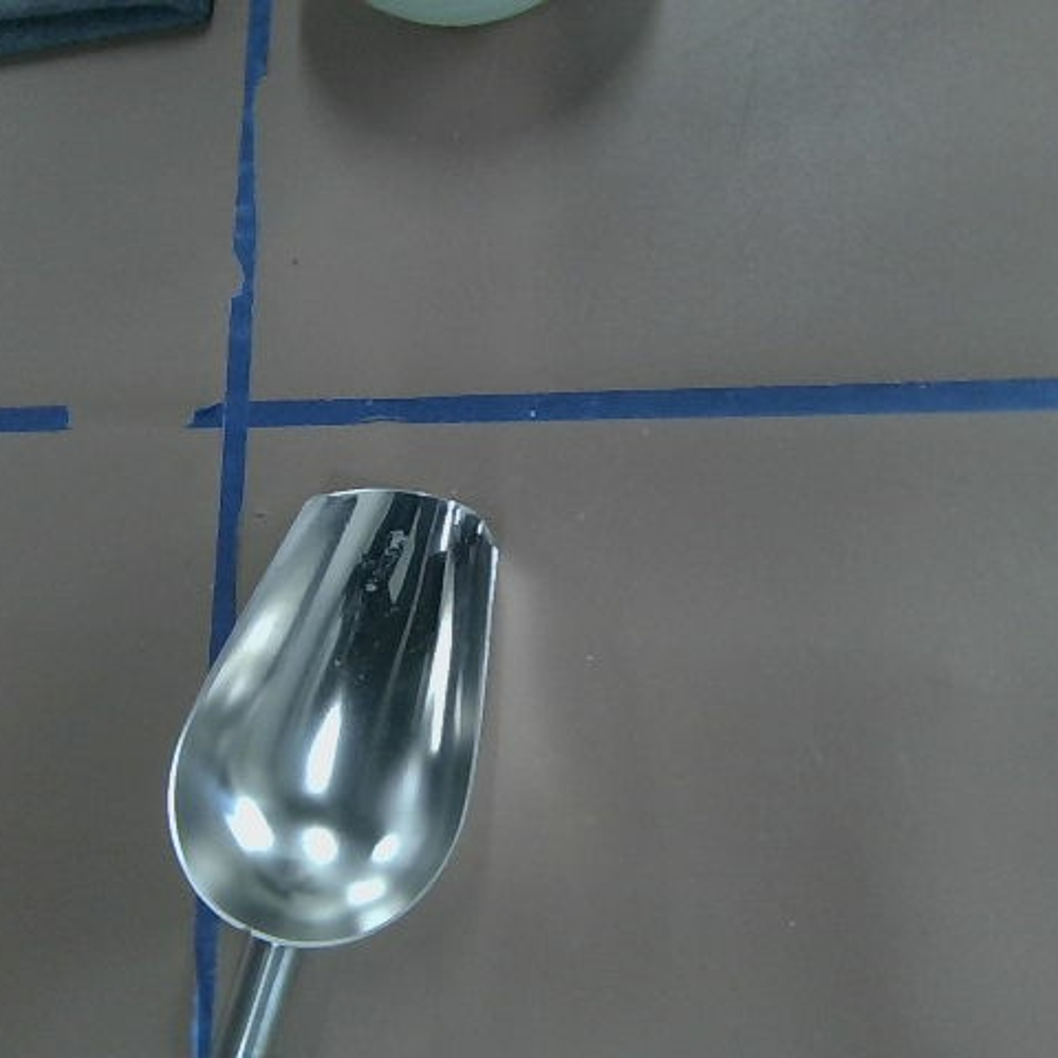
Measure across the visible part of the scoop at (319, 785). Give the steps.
Real size: about 17.4 cm
Opposite edges: (287, 979), (369, 490)
Size in the image = sqrt((369 - 287)^2 + (979 - 490)^2) = 496 px
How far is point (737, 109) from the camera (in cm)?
34.8
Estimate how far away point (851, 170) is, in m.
0.337
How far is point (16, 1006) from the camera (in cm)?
38.2
